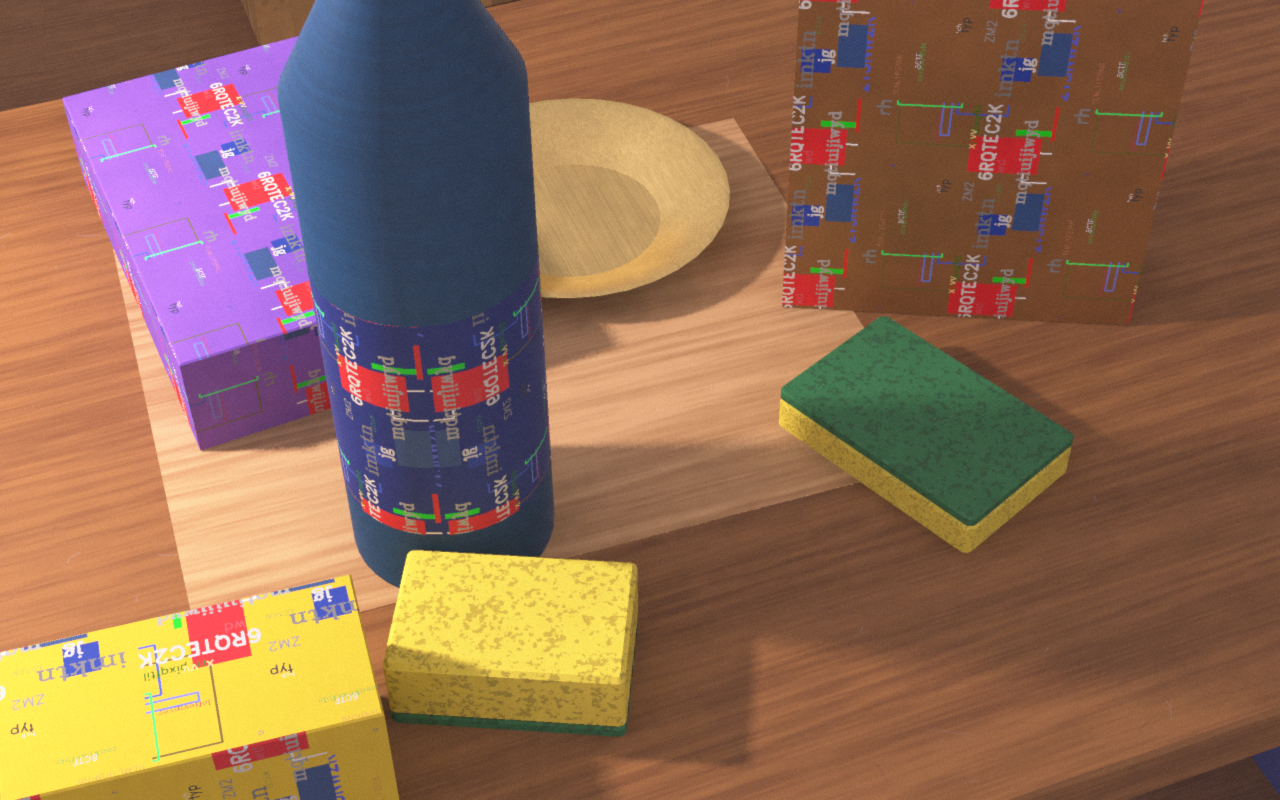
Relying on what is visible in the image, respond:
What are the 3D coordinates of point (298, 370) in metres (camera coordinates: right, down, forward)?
(-0.154, -0.013, 0.861)

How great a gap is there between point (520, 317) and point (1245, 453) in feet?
1.155

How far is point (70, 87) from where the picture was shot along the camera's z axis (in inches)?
94.92

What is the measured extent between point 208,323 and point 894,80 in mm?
321

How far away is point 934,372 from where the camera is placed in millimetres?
865

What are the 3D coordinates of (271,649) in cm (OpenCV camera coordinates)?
(-13.4, 9.0, 69.2)

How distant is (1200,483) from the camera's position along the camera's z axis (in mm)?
848

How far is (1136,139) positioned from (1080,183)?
0.108 ft

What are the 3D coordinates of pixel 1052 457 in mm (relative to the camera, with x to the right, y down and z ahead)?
(179, 25, 829)

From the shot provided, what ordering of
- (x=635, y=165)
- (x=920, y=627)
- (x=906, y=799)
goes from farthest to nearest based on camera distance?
1. (x=635, y=165)
2. (x=920, y=627)
3. (x=906, y=799)

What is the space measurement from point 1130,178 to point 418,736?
0.400 meters

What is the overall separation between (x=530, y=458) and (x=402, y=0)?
0.217 metres

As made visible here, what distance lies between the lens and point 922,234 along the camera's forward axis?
892 mm

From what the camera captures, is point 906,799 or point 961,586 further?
point 961,586

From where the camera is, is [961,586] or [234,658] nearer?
[234,658]

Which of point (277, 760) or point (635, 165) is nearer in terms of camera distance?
point (277, 760)

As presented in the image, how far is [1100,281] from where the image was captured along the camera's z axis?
90.3 cm

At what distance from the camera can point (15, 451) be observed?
86.9 centimetres

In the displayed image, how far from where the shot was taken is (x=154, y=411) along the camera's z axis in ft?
2.907

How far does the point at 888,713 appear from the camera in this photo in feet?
2.497

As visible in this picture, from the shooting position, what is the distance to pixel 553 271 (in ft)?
3.109

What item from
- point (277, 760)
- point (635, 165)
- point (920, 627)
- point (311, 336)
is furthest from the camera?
point (635, 165)

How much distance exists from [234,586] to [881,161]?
0.343 m
